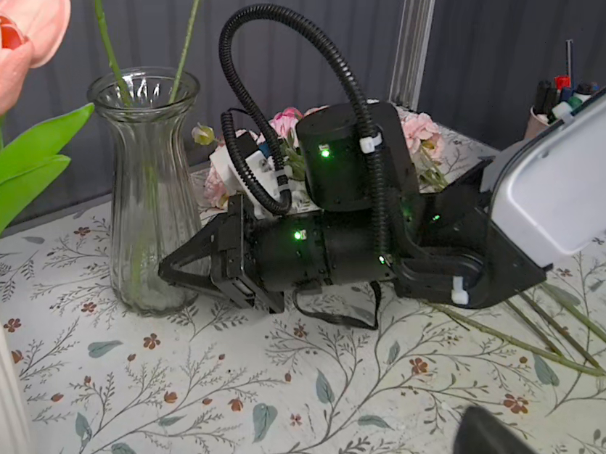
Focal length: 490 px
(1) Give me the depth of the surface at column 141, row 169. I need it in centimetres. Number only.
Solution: 39.5
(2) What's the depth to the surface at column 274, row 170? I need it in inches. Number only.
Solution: 14.4
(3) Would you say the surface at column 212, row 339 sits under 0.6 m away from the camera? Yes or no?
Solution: Yes.
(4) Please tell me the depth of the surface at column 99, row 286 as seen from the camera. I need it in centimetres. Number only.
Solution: 50.5
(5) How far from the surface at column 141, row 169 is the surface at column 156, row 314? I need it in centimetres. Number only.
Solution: 15.7
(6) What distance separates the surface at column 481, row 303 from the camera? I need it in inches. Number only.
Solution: 13.1
